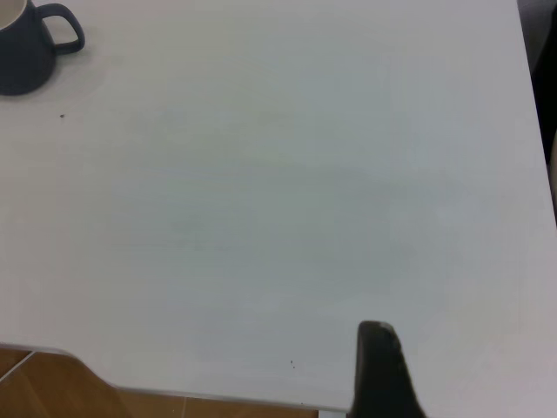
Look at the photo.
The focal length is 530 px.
What's the z-distance of the spot at pixel (x=359, y=404) from the camera? Round it.
Answer: approximately 4 inches
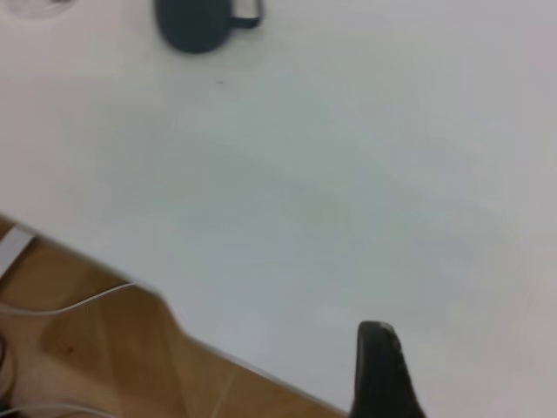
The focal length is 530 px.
What's the z-distance of the spot at pixel (x=446, y=294) from the camera? Round it.
Answer: approximately 20 inches
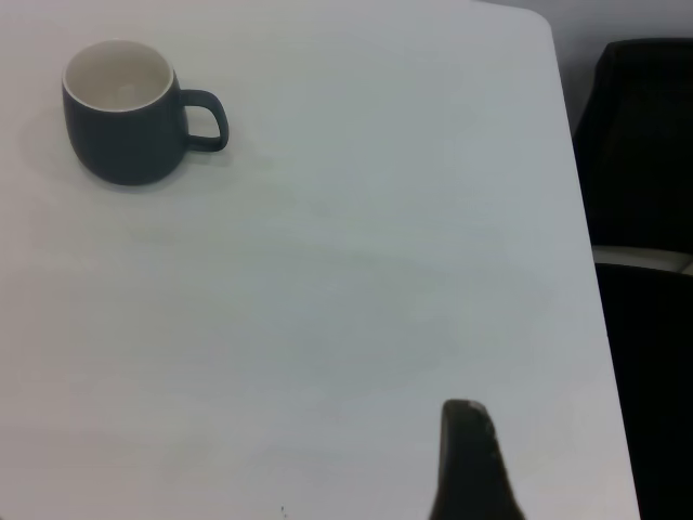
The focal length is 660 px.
What's the z-distance of the spot at pixel (x=126, y=267) from the camera? Round it.
Answer: approximately 21 inches
